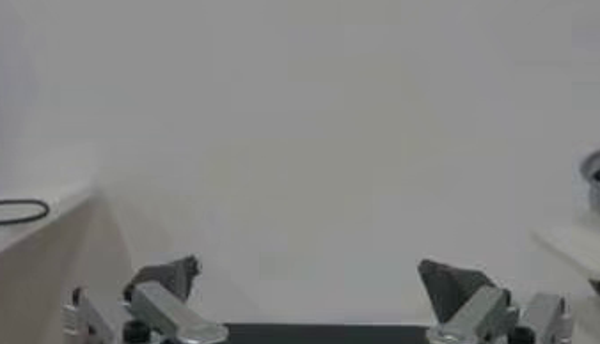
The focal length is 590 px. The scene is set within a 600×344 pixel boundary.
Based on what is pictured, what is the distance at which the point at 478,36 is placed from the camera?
2.138ft

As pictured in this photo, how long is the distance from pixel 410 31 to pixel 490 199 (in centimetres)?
21.5

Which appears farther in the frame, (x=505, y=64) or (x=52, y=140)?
(x=52, y=140)

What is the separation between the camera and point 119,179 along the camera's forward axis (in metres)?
0.718

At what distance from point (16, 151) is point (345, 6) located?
0.444 metres

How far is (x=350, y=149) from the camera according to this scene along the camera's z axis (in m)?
0.686

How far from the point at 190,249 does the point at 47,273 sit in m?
0.194

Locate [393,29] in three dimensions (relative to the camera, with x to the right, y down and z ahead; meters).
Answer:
(0.106, -0.163, 0.658)

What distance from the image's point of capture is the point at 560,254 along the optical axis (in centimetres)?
34.8

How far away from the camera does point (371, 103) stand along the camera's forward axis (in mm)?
675

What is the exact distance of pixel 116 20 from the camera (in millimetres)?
683

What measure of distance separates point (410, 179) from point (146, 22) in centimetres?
36.4

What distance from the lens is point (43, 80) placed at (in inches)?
27.71

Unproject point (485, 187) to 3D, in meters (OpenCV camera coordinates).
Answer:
(0.213, 0.016, 0.680)

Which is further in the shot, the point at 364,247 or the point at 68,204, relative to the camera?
the point at 364,247

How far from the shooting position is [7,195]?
2.365 feet

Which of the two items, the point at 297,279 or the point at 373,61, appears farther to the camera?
the point at 297,279

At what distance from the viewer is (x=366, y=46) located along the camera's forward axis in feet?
2.179

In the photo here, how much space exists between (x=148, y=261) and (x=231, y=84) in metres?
0.246

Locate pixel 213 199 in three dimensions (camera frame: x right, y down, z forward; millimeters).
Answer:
(-105, 32, 712)

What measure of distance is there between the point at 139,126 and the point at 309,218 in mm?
234
